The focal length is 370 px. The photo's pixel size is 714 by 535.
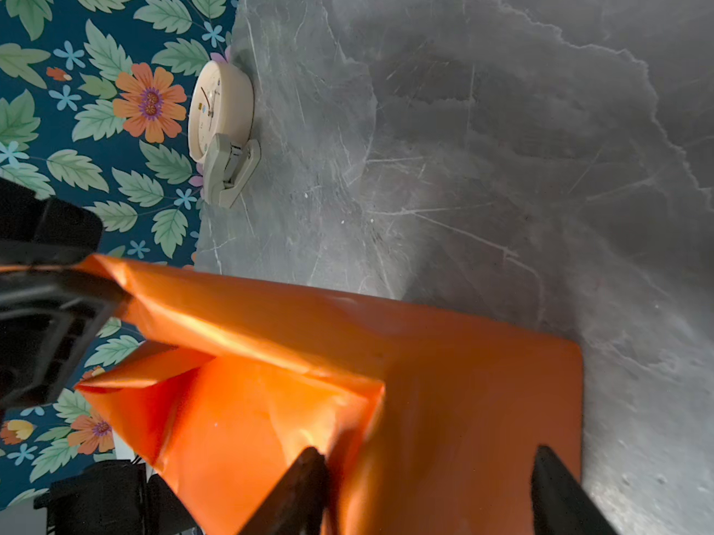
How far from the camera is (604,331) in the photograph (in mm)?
156

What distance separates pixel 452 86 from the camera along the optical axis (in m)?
0.24

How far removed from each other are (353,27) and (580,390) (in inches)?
12.90

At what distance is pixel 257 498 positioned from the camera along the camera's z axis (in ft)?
0.39

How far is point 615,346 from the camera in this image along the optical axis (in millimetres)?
152

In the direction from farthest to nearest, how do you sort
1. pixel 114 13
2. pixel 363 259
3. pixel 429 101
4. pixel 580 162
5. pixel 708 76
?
pixel 114 13, pixel 363 259, pixel 429 101, pixel 580 162, pixel 708 76

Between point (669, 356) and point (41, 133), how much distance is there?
2.467ft

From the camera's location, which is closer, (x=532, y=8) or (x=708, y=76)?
(x=708, y=76)

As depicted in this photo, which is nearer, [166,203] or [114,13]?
[114,13]

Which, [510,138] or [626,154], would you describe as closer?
[626,154]

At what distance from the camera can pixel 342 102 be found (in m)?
0.34

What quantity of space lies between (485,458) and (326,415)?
0.164ft

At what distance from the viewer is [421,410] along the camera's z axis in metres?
0.09

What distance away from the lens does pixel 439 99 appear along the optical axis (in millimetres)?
245

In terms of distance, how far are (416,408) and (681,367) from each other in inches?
4.99

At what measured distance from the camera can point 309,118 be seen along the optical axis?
384 mm

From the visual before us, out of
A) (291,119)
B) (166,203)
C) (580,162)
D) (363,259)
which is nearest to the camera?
(580,162)

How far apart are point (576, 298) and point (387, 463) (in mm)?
135

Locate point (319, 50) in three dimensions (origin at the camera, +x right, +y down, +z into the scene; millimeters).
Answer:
(-35, -204, 375)

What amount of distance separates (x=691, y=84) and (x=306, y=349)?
18.2 cm

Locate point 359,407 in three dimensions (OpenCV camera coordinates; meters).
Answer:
(0.001, 0.029, 0.084)

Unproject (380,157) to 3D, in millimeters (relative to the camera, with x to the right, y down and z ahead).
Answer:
(21, -82, 292)

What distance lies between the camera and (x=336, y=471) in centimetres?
8.6
